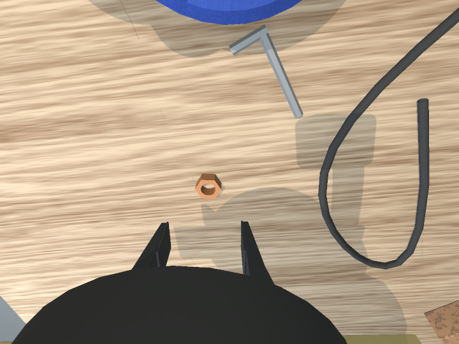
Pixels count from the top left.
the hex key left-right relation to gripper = right
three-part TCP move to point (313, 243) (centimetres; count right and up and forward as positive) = (7, -4, 5)
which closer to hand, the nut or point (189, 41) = nut
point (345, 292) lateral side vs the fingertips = right
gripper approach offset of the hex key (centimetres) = 2
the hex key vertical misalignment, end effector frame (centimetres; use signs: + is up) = 7
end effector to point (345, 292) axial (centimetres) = 6
